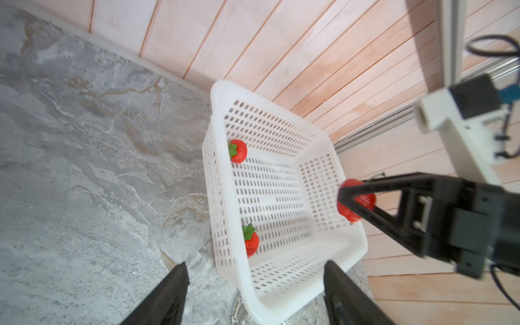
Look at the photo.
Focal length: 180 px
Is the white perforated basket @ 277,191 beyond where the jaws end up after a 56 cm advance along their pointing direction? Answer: No
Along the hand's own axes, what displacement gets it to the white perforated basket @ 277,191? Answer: The TCP reaches the white perforated basket @ 277,191 after a tool-frame translation of 4.7 cm right, 13.6 cm down and 26.8 cm forward.
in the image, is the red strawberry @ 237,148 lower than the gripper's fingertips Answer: No.
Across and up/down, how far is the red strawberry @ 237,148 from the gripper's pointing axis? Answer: The sideways and vertical offset from the gripper's axis to the red strawberry @ 237,148 is 3.0 cm left and 2.5 cm down.
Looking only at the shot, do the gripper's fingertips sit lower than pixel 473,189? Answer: Yes.
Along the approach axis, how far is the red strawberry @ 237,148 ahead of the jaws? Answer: The red strawberry @ 237,148 is 22.4 cm ahead.
